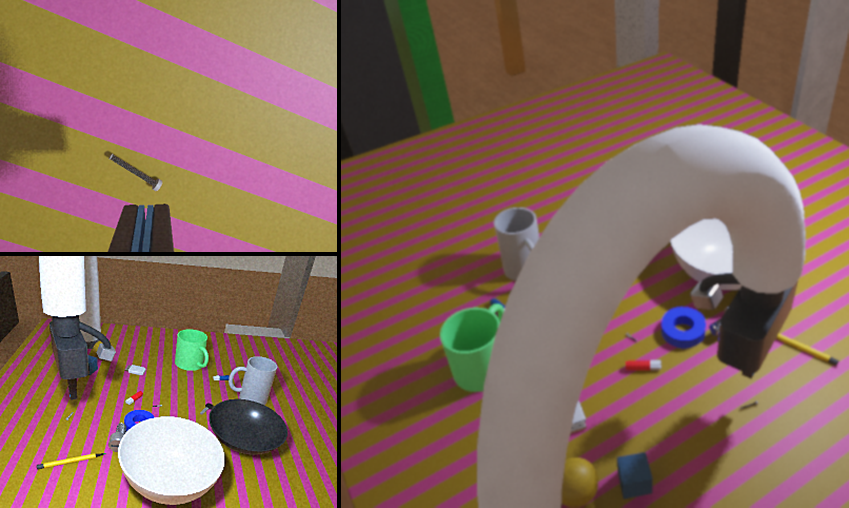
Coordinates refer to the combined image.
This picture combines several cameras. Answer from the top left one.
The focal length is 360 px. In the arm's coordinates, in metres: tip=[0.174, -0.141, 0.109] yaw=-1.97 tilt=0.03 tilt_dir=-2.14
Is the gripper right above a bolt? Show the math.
Bolt: at (137, 173)
Spot straight below the gripper: (153, 146)
Offset right in the picture ~ -0.007 m
Offset up in the picture ~ -0.011 m
Picture right, in the arm's axes = (cos(yaw), sin(yaw)) = (cos(-1.97), sin(-1.97)) = (-0.389, -0.921)
Picture up, in the arm's axes = (-sin(yaw), cos(yaw)) = (0.921, -0.389)
Move = offset right * picture right + offset up * picture up = -0.007 * (-0.389, -0.921) + (-0.011) * (0.921, -0.389) = (-0.007, 0.011) m
Goal = tip + move = (0.174, -0.141) + (-0.007, 0.011) = (0.167, -0.130) m
Distance to move = sqrt((-0.007)**2 + 0.011**2) = 0.013 m
Lined up (within 0.02 m)? 0.013 < 0.02, so yes
